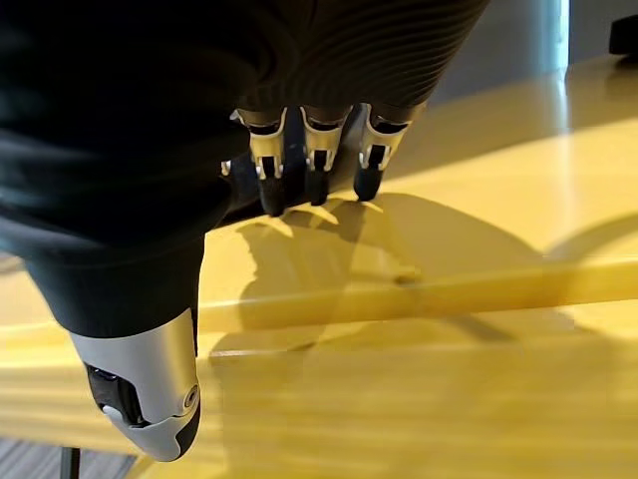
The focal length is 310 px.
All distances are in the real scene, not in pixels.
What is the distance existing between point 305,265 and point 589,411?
0.322 ft

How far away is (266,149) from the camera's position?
151 millimetres

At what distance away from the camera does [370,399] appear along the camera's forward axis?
102 mm

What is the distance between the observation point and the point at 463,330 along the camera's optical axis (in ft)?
0.30

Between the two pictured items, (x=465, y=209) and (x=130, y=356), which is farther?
(x=465, y=209)

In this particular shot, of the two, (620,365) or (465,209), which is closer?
(620,365)

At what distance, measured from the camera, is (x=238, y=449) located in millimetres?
127

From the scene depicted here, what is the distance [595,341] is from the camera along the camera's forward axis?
0.256 ft

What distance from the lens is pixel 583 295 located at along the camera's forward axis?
0.09 metres

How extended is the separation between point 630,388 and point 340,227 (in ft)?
0.37

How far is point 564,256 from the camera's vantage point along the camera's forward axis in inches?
3.73

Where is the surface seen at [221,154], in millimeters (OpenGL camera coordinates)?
(-14, 17, -54)

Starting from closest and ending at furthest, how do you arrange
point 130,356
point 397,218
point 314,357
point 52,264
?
point 52,264 → point 130,356 → point 314,357 → point 397,218

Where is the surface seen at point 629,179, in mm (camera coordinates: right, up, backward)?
(126, 29, -121)

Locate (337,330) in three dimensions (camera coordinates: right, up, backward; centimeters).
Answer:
(1.1, -2.5, -10.4)

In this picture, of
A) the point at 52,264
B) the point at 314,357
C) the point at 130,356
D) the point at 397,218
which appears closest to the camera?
the point at 52,264

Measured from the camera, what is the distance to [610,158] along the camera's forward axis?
0.14m

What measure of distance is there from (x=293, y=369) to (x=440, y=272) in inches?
2.31

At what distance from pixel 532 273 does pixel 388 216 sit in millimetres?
69

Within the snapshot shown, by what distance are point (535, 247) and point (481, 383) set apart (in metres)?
0.05

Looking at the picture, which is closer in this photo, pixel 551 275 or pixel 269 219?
pixel 551 275

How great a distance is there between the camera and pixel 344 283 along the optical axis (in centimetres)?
11.4

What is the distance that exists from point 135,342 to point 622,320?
0.12 meters
